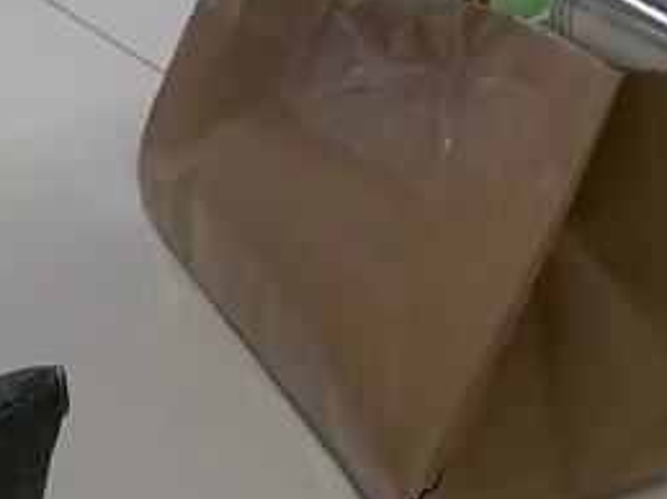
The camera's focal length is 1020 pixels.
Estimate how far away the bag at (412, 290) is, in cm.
26.6
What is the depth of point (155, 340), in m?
0.336
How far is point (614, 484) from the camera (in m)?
0.280
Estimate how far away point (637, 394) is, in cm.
27.1
